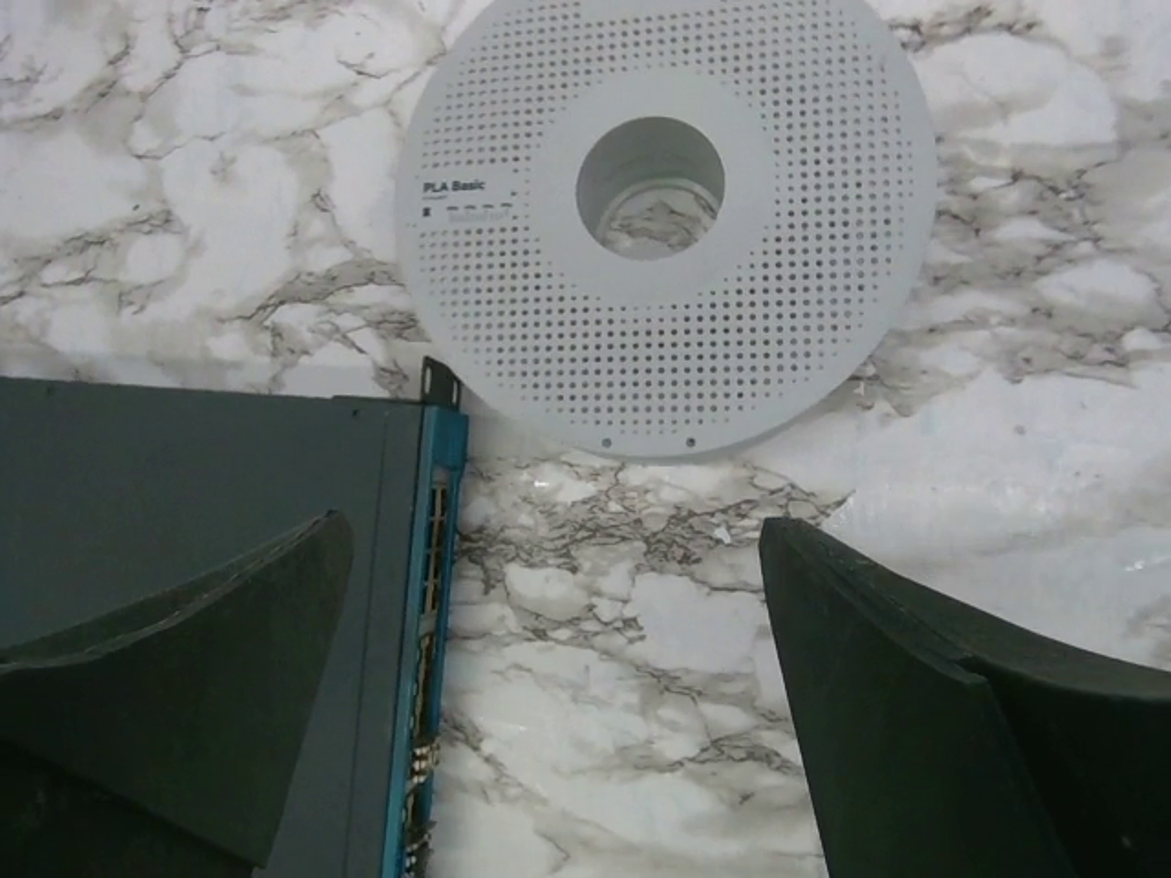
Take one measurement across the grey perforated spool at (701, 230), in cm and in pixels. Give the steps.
Physical size ≈ 19.5 cm
Endpoints: (397, 230), (928, 230)
Size in pixels = 928 − 397 = 531 px
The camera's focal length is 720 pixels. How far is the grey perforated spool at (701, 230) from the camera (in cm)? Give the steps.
Depth = focal length × physical size ÷ size in pixels = 720 × 19.5 ÷ 531 = 26.4 cm
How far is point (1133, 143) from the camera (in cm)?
29.7
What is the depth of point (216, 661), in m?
0.099
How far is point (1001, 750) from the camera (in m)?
0.069
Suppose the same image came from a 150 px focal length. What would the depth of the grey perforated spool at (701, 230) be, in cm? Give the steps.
Depth = focal length × physical size ÷ size in pixels = 150 × 19.5 ÷ 531 = 5.5 cm
